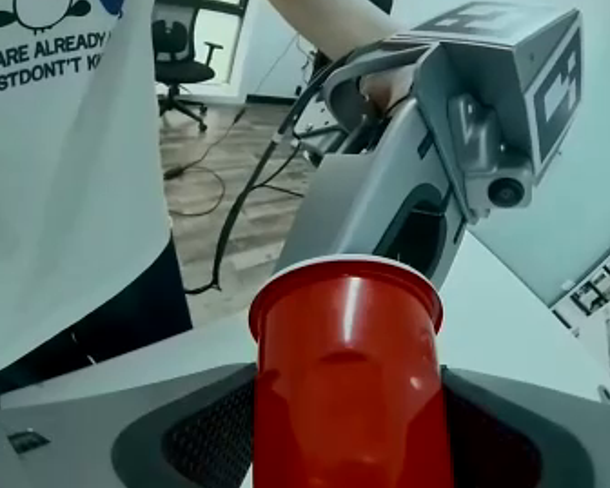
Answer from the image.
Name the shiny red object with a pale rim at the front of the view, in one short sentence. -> It is a red plastic cup.
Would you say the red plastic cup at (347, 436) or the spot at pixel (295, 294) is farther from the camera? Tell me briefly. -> I think the spot at pixel (295, 294).
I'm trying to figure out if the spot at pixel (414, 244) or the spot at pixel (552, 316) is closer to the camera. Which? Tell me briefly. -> It looks like the spot at pixel (414, 244) is nearer.
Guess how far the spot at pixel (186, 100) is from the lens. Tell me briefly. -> I'd estimate 201.7cm.
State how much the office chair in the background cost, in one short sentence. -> I can't tell what the chair cost from this photo.
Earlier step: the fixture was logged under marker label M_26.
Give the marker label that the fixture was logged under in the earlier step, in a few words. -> Marker label M_26
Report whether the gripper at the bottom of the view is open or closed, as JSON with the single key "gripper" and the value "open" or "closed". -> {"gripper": "open"}
